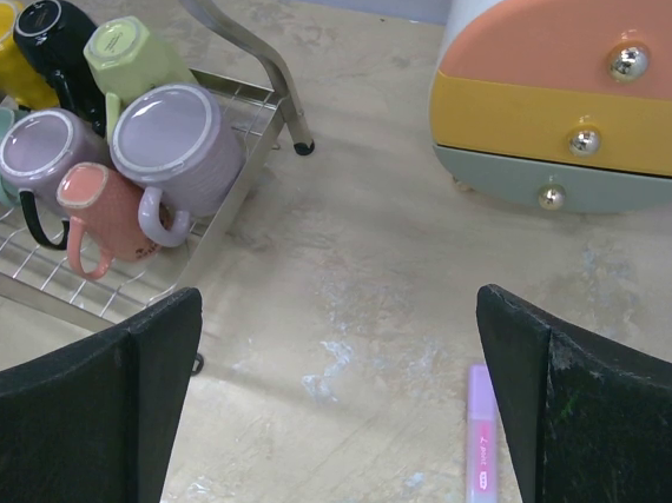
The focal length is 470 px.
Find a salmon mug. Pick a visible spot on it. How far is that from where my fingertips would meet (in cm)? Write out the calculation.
Where the fingertips would meet: at (338, 294), depth ≈ 15.0 cm
Salmon mug: at (99, 198), depth ≈ 37.4 cm
Forward = object depth − fingertip depth = 37.4 − 15.0 = 22.4 cm
Right of the fingertips ≈ -19.5 cm
Down from the fingertips ≈ -5.4 cm
Total distance = √(forward² + right² + down²) = √(22.4² + (-19.5)² + (-5.4)²) = 30.2 cm
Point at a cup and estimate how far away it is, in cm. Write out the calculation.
Location: (52, 139)
Opposite edges: (24, 213), (74, 115)
Apparent span = √((74 − 24)² + (213 − 115)²) = 110 px
Actual span ≈ 9.9 cm
Distance from the camera = focal length × actual span / apparent span = 470 × 9.9 / 110 = 42.3 cm
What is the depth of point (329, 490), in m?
0.390
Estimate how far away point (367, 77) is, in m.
0.558
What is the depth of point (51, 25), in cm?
42.3
